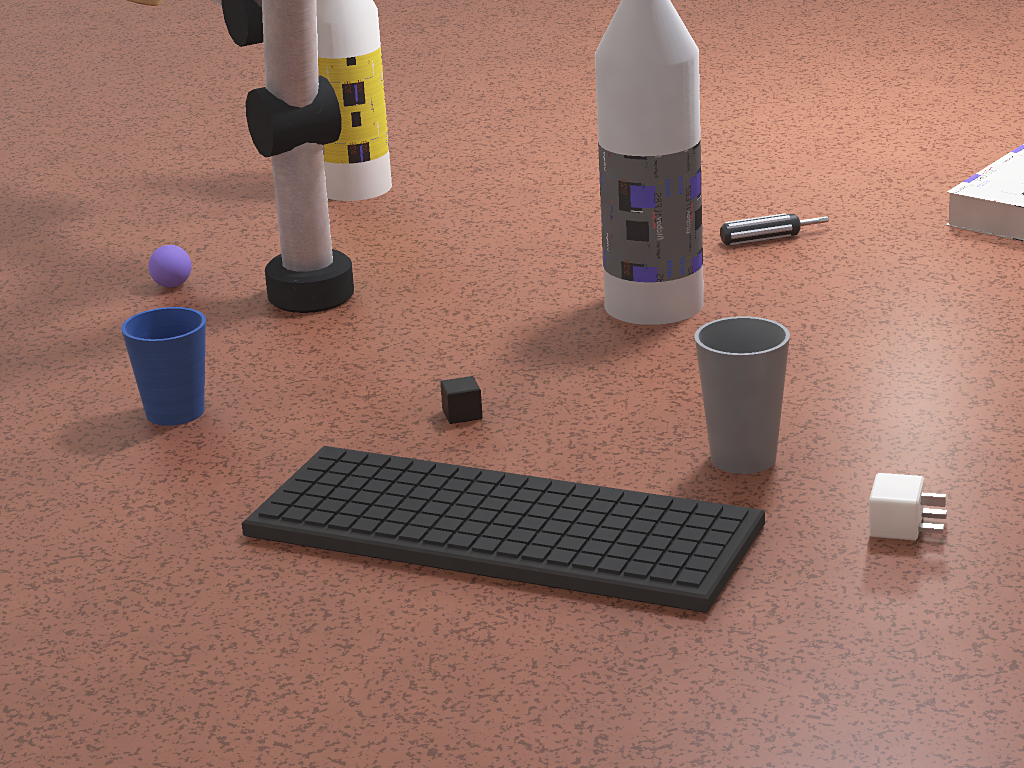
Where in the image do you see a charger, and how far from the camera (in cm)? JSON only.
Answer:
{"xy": [903, 507], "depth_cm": 157.5}

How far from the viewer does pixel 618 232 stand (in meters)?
1.933

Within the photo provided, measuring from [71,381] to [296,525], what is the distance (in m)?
0.375

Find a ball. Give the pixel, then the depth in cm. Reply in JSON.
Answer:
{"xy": [169, 266], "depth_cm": 207.1}

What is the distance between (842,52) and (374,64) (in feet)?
2.211

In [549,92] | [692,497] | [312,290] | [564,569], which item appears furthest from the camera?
[549,92]

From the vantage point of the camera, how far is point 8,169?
2.430 metres

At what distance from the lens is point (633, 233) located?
75.78 inches

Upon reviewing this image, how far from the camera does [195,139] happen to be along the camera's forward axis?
248.8 centimetres

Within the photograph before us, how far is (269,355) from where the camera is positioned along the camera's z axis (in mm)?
1941

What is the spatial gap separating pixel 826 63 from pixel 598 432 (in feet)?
3.238

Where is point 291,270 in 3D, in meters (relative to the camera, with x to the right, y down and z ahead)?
(-0.199, -0.102, 2.024)

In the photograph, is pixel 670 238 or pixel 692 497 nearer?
pixel 692 497

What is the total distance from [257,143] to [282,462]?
1.187 ft

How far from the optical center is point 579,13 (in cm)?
286.6

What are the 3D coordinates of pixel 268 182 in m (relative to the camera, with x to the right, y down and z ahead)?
(-0.255, -0.211, 2.346)

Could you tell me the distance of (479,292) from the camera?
204.4 centimetres

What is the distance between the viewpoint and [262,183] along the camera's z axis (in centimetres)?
234.4
